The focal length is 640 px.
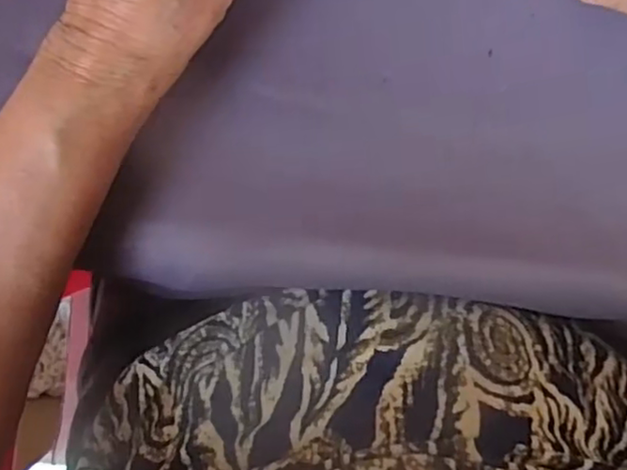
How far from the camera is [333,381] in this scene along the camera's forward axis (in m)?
0.258

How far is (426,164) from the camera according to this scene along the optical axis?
0.902ft

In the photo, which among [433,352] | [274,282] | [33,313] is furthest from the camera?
[274,282]

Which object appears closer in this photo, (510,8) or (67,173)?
(67,173)

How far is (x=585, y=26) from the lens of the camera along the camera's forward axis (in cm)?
26.4

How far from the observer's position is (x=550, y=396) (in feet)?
0.851

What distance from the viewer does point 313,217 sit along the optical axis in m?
0.282

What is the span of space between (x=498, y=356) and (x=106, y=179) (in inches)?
6.68

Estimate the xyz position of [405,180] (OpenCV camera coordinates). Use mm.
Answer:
(38, -23, 276)

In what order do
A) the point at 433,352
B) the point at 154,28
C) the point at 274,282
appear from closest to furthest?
1. the point at 154,28
2. the point at 433,352
3. the point at 274,282

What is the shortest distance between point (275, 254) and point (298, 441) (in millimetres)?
82

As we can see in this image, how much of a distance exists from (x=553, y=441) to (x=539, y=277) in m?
0.065

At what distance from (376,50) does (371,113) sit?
0.025m

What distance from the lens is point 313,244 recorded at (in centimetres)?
28.5

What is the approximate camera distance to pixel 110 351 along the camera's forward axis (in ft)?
1.163

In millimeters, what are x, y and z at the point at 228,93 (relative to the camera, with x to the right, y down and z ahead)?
(-36, -59, 267)

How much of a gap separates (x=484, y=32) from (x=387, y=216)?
8.2 cm

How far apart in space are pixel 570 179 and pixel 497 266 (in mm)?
44

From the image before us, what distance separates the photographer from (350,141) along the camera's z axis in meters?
0.275

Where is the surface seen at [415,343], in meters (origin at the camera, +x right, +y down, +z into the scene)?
(0.040, 0.044, 0.265)

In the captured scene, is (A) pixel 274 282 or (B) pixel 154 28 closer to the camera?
(B) pixel 154 28

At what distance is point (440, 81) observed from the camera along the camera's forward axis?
270 mm
